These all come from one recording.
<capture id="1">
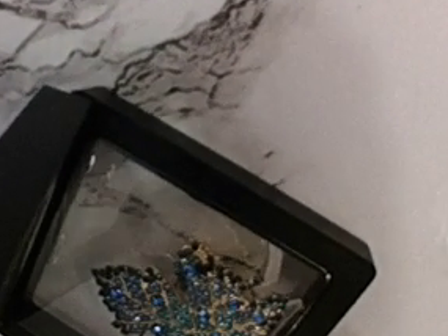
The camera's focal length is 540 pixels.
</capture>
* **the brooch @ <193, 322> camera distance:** 0.113 meters
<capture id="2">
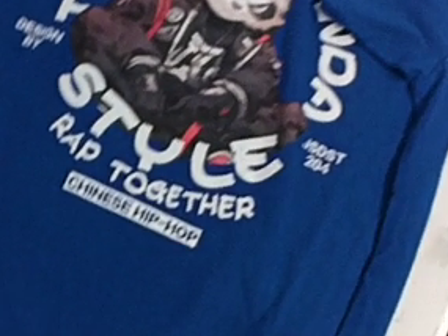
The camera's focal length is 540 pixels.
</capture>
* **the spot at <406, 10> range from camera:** 0.390 meters
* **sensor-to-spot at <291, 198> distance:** 0.351 meters
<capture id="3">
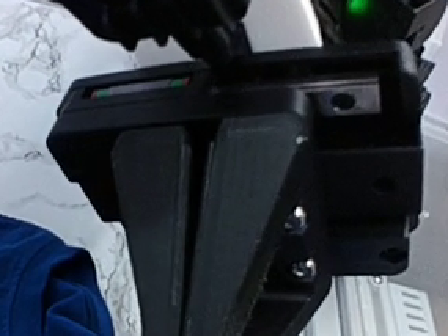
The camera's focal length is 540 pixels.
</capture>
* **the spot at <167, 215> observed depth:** 0.112 meters
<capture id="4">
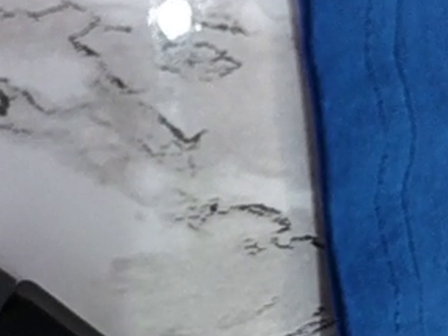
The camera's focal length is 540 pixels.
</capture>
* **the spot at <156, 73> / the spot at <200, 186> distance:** 0.021 meters
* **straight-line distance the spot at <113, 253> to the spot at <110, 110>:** 0.025 meters
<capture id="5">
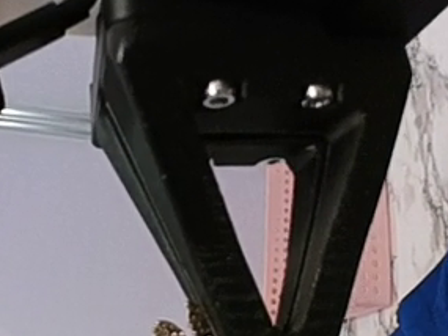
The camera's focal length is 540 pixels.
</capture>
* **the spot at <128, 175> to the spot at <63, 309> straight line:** 0.613 meters
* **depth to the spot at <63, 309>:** 0.670 meters
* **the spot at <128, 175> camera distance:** 0.117 meters
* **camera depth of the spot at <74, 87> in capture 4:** 0.085 meters
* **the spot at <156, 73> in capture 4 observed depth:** 0.088 meters
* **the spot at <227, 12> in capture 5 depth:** 0.103 meters
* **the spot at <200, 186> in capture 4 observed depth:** 0.093 meters
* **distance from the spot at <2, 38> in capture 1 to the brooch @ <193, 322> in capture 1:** 0.077 meters
